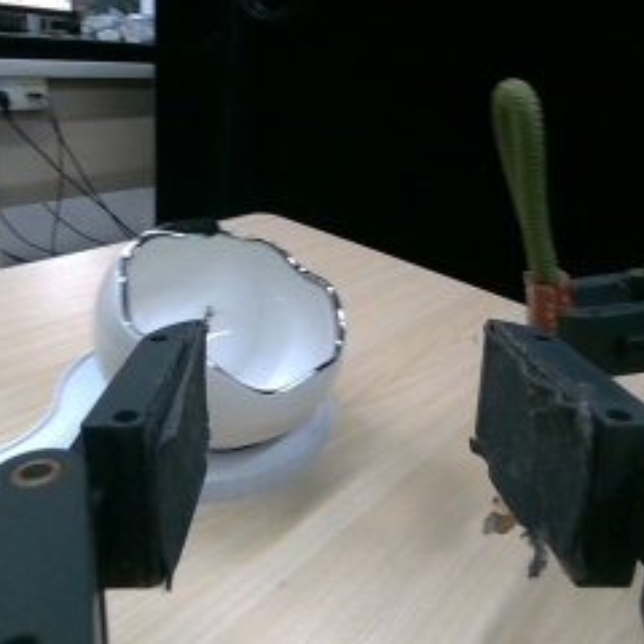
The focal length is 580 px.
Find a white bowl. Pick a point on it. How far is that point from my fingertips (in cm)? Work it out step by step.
Where the fingertips would meet: at (347, 360), depth ≈ 11.4 cm
White bowl: at (205, 275), depth ≈ 35.7 cm
Forward = object depth − fingertip depth = 35.7 − 11.4 = 24.3 cm
Right of the fingertips ≈ -6.6 cm
Down from the fingertips ≈ -3.6 cm
Total distance = √(forward² + right² + down²) = √(24.3² + (-6.6)² + (-3.6)²) = 25.4 cm
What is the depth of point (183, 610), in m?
0.245
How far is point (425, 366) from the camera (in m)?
0.448
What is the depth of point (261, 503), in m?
0.305
